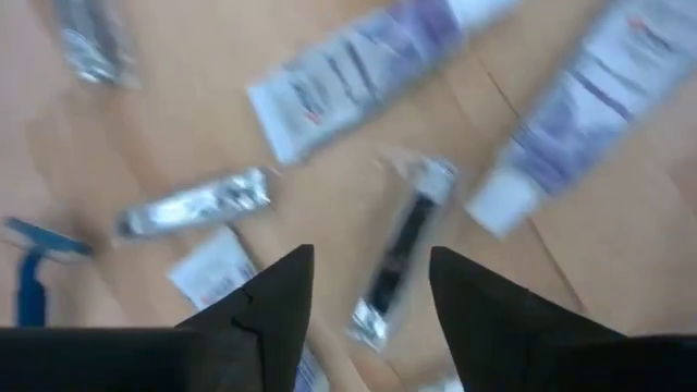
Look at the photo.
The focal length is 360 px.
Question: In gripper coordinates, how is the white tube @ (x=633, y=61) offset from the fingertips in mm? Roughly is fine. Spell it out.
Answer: Right by eighty-two millimetres / up by fifty-seven millimetres / forward by twenty-six millimetres

